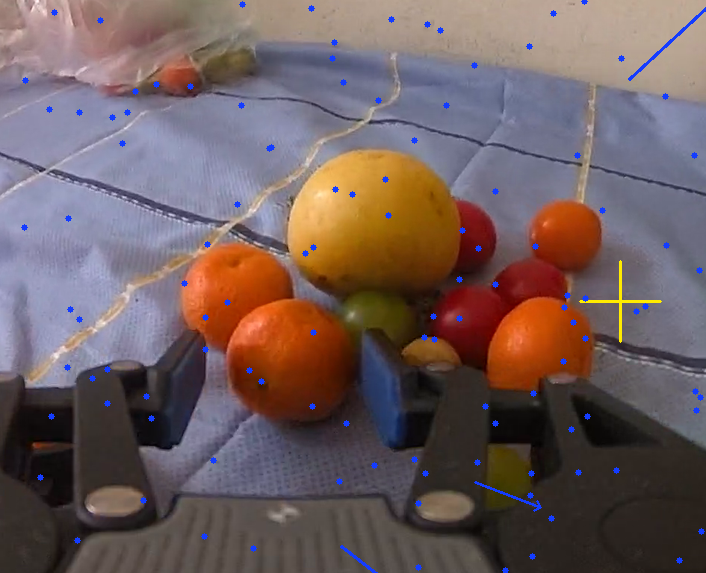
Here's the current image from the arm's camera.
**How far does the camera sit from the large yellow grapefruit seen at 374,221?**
18.5cm

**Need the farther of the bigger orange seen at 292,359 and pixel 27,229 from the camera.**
pixel 27,229

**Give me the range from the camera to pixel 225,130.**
36.4cm

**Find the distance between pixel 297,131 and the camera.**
35.6cm

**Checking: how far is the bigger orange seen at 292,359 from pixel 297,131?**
25.0cm

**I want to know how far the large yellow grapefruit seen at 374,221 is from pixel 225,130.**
21.9cm

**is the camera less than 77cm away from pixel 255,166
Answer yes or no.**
yes

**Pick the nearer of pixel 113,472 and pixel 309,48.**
pixel 113,472

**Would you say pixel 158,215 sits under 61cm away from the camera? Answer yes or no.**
yes

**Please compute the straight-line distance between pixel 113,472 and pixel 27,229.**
25.0cm

